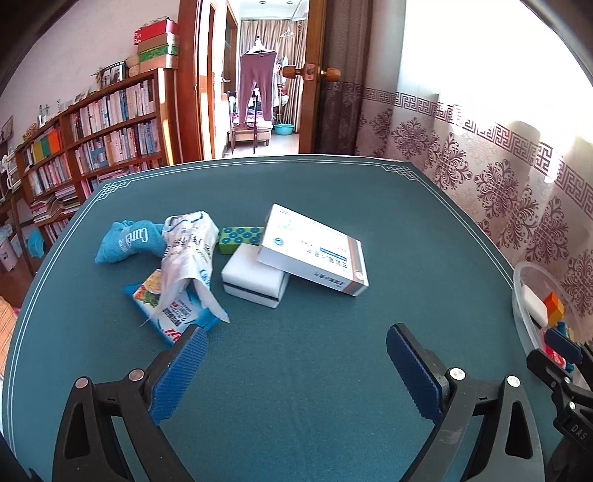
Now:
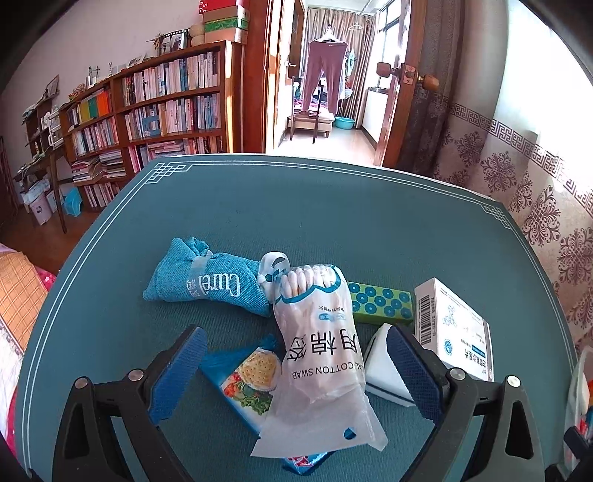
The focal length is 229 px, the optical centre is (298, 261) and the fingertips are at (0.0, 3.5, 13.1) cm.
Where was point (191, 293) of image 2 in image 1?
[122, 249]
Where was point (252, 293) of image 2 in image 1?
[155, 238]
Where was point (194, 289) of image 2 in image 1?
[123, 244]
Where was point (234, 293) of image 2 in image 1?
[144, 240]
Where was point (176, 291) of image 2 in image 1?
[113, 249]
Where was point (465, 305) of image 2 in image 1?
[316, 222]
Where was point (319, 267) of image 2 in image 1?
[191, 213]
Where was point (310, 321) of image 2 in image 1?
[176, 236]
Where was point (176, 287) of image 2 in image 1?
[113, 246]
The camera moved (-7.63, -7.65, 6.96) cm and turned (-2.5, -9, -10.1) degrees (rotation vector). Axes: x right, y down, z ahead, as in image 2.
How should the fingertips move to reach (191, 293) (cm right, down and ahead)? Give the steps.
Same point in image 1: (122, 249)
Lens distortion: too large to triangulate
Depth by eye ≈ 15.3 cm
Right of the camera ≈ -7.9 cm
Down from the camera ≈ 2.4 cm
From the fingertips = (right, down, depth) - fingertips = (-7.9, 2.4, 15.3) - (0.0, 3.5, 13.1) = (-7.9, -1.1, 2.2) cm
Between the fingers? no
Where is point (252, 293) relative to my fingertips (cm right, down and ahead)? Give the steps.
Same point in image 1: (155, 238)
Lens distortion: too large to triangulate
Depth by eye ≈ 14.7 cm
Right of the camera = (x - centre x) * depth / focal length = (252 - 298) * 14.7 / 229 = -3.0 cm
Down from the camera = (y - centre y) * depth / focal length = (293 - 261) * 14.7 / 229 = 2.1 cm
From the fingertips = (right, down, depth) - fingertips = (-3.0, 2.1, 14.7) - (0.0, 3.5, 13.1) = (-3.0, -1.4, 1.6) cm
Between the fingers? no
